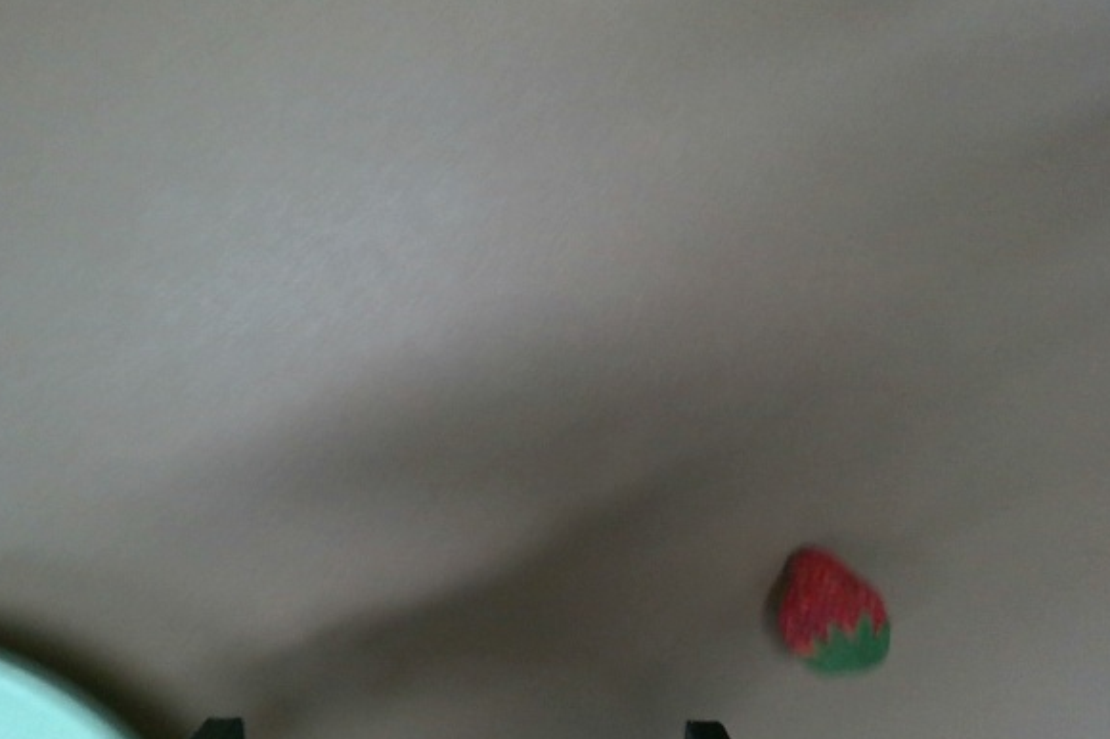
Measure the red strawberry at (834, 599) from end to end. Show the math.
Physical size ≈ 3.5 cm
Edges: (834, 556), (834, 671)
Size in the image = 671 - 556 = 115 px
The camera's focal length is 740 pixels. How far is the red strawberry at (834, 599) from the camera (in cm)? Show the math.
Depth = focal length × physical size / size in the image = 740 × 3.5 / 115 = 22.5 cm
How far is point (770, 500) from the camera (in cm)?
23.4
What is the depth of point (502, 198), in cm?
21.2
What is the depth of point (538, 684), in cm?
23.3
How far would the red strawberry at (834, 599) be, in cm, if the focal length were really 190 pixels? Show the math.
Depth = focal length × physical size / size in the image = 190 × 3.5 / 115 = 5.8 cm
